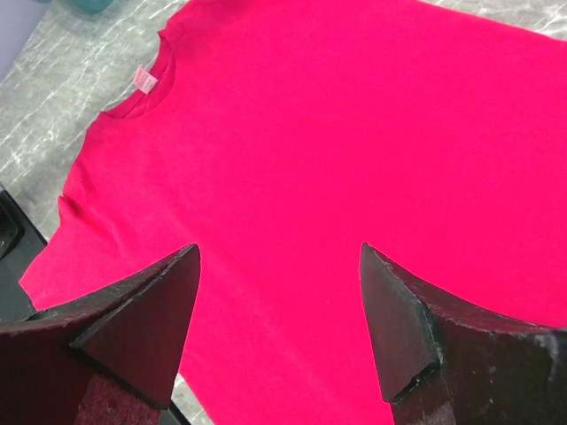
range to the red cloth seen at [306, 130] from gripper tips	246 mm.
